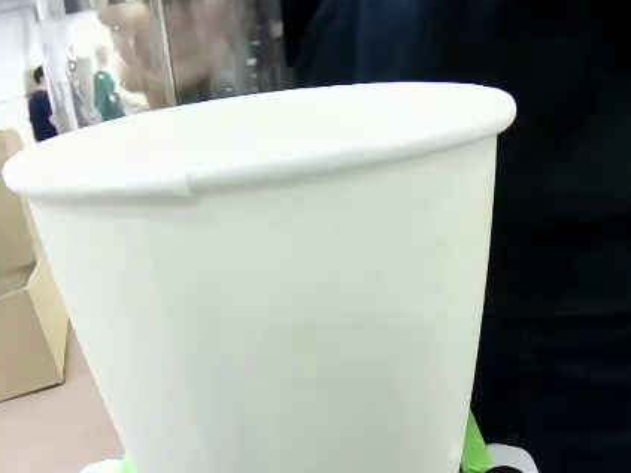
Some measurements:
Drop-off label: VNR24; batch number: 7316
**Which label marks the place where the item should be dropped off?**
It should be dropped off at the place labelled VNR24.

**Estimate the real-world distance between the white paper cup near (x=276, y=334) and the point at (x=318, y=421). (Unit: cm) Use a full sentence.**
Measured in 3D, the distance from the white paper cup near (x=276, y=334) to the point at (x=318, y=421) is 1.6 cm.

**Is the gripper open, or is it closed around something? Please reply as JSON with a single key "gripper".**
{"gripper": "closed around something"}

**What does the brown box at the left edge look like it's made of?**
Cardboard

**Depth estimate for the white paper cup near (x=276, y=334), please. (Unit: cm) Use a full sentence.**
In this image, the depth of the white paper cup near (x=276, y=334) is roughly 6.6 cm.

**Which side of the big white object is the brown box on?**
The left side

